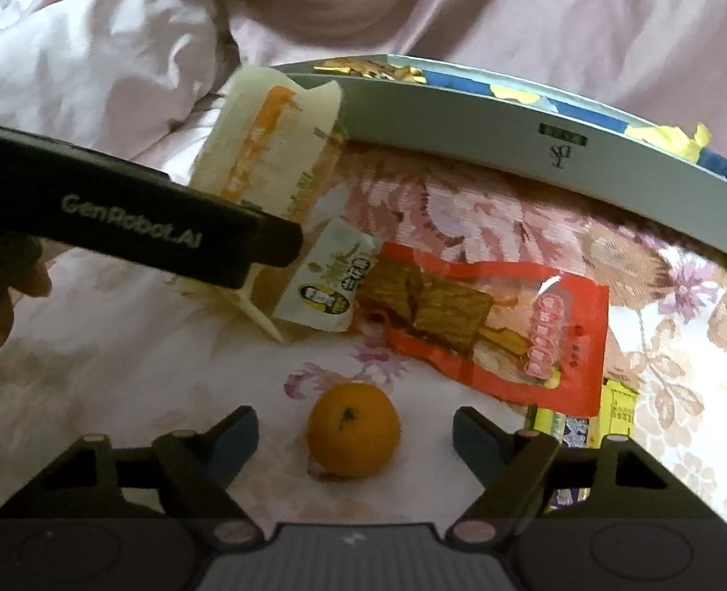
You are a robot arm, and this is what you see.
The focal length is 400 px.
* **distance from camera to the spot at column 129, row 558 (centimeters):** 4
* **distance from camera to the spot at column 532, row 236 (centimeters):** 21
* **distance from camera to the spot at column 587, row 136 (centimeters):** 15
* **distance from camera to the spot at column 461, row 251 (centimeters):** 22
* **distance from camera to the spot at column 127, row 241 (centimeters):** 9
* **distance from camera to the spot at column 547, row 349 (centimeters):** 17
